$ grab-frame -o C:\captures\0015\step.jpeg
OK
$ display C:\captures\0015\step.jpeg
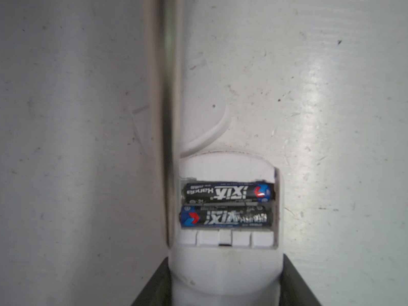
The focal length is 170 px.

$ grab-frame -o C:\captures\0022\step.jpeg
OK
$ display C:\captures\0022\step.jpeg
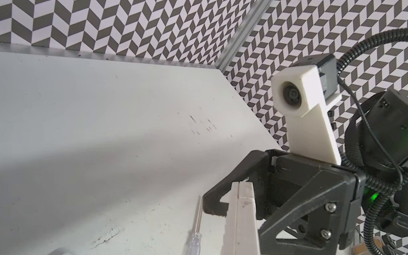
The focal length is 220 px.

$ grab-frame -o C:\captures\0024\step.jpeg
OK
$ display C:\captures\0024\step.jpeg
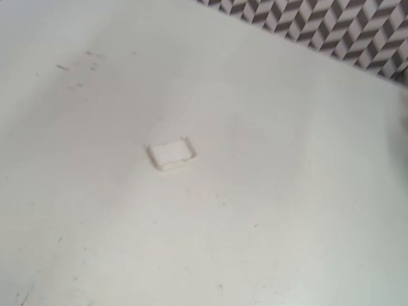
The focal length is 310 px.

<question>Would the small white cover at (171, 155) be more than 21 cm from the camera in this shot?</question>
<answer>yes</answer>
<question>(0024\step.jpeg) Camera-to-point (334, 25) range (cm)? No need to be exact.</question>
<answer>The depth is 67 cm.</answer>
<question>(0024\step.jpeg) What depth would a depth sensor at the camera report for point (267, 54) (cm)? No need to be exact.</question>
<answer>About 59 cm from the camera.</answer>
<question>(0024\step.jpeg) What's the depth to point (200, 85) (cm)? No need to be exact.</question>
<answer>Its depth is about 49 cm.</answer>
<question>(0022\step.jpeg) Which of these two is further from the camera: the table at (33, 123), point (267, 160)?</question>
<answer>The table at (33, 123), I'd say.</answer>
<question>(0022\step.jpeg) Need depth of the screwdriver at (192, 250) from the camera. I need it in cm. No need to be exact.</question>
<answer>Its depth is about 30 cm.</answer>
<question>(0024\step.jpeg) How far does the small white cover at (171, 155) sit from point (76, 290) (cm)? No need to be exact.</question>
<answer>roughly 19 cm</answer>
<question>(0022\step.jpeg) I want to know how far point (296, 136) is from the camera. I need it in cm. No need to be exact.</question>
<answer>It's about 20 cm away.</answer>
